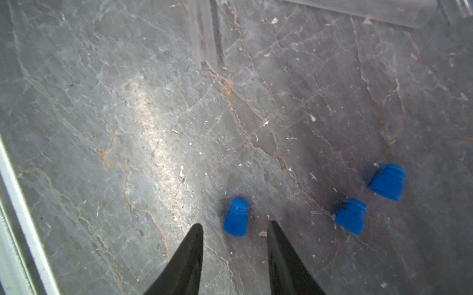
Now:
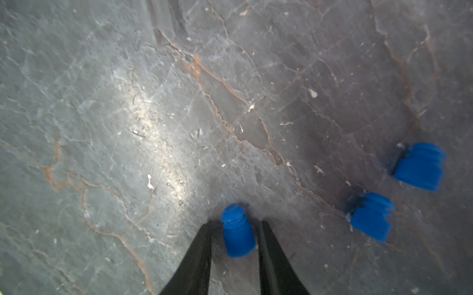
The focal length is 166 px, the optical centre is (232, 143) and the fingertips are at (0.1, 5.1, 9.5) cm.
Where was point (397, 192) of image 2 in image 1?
[372, 201]
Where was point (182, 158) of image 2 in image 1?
[209, 155]
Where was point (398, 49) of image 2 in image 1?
[377, 94]
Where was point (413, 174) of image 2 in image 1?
[385, 187]
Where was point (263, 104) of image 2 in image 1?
[275, 121]
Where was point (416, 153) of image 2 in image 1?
[387, 171]
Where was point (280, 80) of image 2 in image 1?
[289, 105]
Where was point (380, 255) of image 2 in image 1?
[357, 251]
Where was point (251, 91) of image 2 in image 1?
[267, 111]
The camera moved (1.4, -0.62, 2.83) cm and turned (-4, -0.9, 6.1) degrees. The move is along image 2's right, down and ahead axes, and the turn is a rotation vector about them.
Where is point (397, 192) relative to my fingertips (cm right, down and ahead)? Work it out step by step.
Match in image 1: (372, 201)
Lens distortion: small
Corrected for the turn = (372, 201) rotated by (4, 0.9, -6.1) degrees = (379, 174)
Shift in x = 379 - 397 = -18 px
Pixels from centre = 379 - 232 = 147 px
Depth = (focal length · move right - pixels from centre · move ahead) / shift = (166 · 1.4 - 147 · 2.83) / (-18) = (232.4 - 416.01) / (-18) = -183.61 / (-18) = 10.2 cm
Right of the camera ≈ 10.2 cm
Down from the camera ≈ 2.8 cm
From the fingertips = (right, down, depth) - fingertips = (10.2, 2.8, 10.2) - (0.1, 5.1, 9.5) = (10.1, -2.3, 0.7) cm
Would closing now pinch that exact spot? no
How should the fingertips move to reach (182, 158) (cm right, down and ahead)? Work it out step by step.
Match in image 1: (209, 155)
Lens distortion: small
Corrected for the turn = (209, 155) rotated by (4, 0.9, -6.1) degrees = (212, 146)
Shift in x = 212 - 182 = 30 px
Pixels from centre = 212 - 232 = -20 px
Depth = (focal length · move right - pixels from centre · move ahead) / shift = (166 · 1.4 - (-20) · 2.83) / 30 = (232.4 - (-56.6)) / 30 = 289 / 30 = 9.6 cm
Right of the camera = (x - centre x) · depth / focal length = (182 - 232) · 9.6 / 166 = -2.9 cm
Down from the camera = (y - centre y) · depth / focal length = (158 - 143) · 9.6 / 166 = 0.9 cm
From the fingertips = (right, down, depth) - fingertips = (-2.9, 0.9, 9.6) - (0.1, 5.1, 9.5) = (-3.0, -4.2, 0.1) cm
Would closing now pinch that exact spot? no
